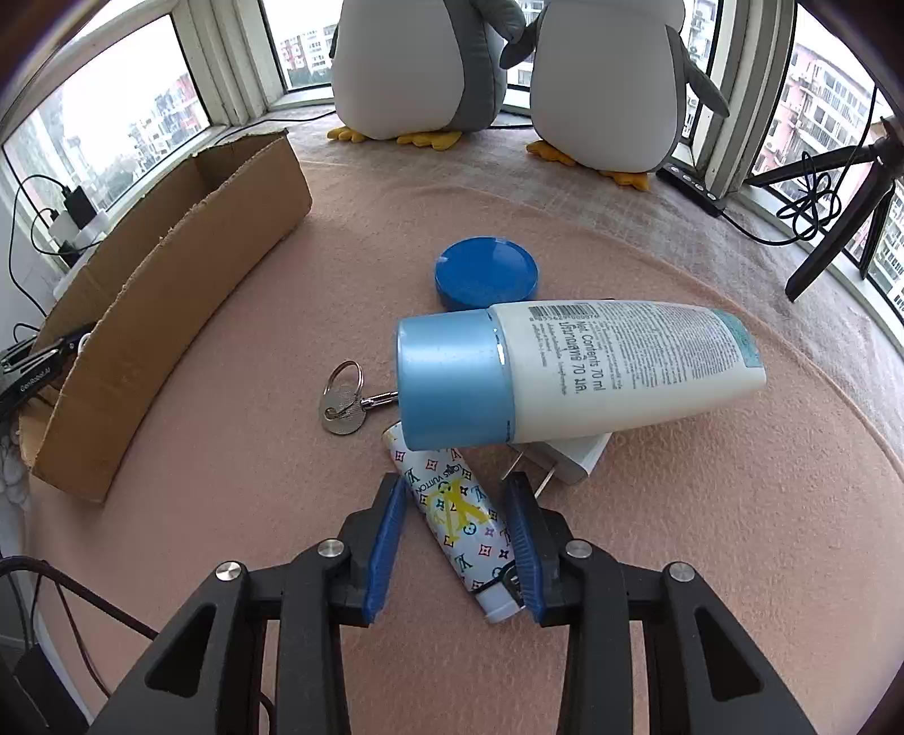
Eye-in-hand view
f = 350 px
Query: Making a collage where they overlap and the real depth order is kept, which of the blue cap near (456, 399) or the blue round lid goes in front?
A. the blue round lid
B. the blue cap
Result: B.
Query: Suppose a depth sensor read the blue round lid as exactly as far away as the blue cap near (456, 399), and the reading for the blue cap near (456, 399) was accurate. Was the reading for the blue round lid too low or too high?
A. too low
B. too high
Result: A.
